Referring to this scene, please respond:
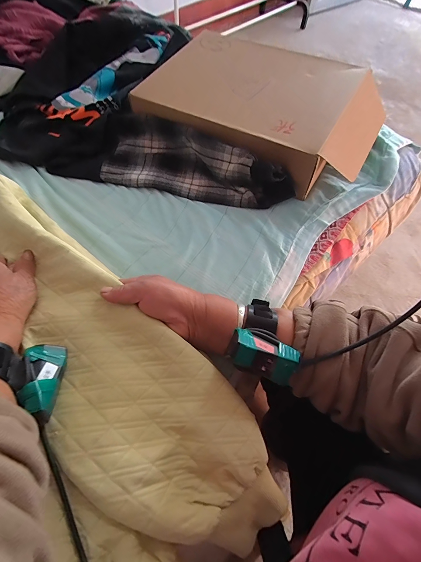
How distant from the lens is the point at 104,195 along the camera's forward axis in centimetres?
46.7

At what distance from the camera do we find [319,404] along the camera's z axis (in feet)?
1.02

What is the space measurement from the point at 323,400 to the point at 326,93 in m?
0.49

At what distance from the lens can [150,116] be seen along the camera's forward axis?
1.574 feet

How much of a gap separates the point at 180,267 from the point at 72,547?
303mm

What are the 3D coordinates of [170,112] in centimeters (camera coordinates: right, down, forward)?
(-6.7, -28.4, 46.0)

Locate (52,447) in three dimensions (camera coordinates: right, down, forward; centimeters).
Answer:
(-14.8, 15.5, 25.5)

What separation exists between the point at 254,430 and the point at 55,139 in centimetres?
57.1

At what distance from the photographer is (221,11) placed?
6.001 ft

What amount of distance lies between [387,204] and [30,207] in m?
0.60

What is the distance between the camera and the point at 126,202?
17.99 inches

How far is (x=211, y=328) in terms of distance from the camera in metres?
0.30

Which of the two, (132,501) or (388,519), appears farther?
(132,501)

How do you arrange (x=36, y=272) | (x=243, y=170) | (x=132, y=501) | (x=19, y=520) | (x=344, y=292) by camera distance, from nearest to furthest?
(x=19, y=520) < (x=132, y=501) < (x=36, y=272) < (x=243, y=170) < (x=344, y=292)

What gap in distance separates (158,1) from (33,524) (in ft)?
7.03

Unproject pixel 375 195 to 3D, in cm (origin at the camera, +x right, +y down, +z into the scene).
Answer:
(28.2, -14.6, 46.6)

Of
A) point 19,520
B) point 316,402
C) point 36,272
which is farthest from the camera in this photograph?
point 36,272

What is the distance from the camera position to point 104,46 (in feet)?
2.03

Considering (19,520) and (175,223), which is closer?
(19,520)

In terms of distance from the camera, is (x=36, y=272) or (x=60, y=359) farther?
(x=36, y=272)

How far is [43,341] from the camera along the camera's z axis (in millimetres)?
304

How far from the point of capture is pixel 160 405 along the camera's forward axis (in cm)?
28.8

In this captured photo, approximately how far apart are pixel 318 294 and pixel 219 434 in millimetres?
260
